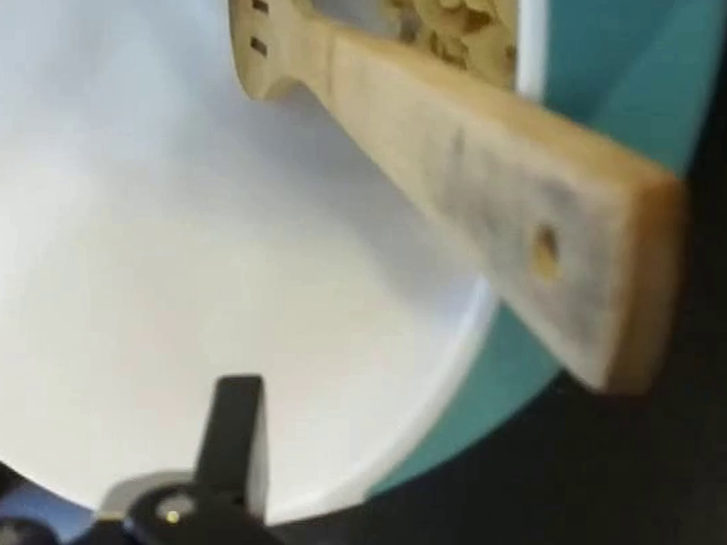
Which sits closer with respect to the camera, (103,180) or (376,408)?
(376,408)

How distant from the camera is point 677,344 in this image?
12.90 inches

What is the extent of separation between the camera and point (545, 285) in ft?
0.417

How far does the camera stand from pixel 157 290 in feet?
1.099

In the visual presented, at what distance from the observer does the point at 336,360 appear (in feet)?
0.908

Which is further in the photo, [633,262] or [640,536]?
[640,536]

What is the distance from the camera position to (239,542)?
0.108 m

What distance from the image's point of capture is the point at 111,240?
13.84 inches

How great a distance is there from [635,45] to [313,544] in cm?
39.9

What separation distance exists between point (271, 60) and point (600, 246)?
9.44 inches

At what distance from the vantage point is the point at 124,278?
0.340 m

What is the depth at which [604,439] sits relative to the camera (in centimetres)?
36.1

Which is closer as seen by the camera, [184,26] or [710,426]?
[710,426]

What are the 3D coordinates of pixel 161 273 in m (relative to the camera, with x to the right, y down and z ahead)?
(-0.070, 0.000, 0.342)

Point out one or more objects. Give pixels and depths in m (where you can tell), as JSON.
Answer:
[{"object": "bowl", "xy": [66, 188], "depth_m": 0.360}, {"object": "wooden spoon", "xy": [463, 146]}]

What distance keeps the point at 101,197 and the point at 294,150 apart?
72 millimetres

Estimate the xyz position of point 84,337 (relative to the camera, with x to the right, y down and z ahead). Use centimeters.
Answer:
(-9.1, 2.1, 31.9)

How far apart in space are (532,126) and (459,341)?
0.162 feet
